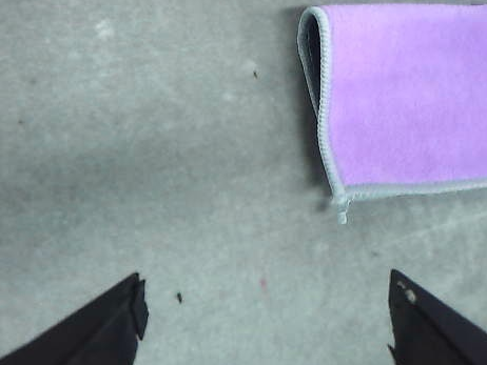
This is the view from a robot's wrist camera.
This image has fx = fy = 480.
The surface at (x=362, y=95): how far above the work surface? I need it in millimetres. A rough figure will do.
17mm.
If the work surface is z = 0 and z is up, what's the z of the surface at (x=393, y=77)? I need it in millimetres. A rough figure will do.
15mm.
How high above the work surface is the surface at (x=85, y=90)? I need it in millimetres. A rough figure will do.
0mm.
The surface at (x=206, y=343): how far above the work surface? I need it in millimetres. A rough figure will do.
0mm.
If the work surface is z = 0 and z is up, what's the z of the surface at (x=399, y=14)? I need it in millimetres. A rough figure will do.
21mm.
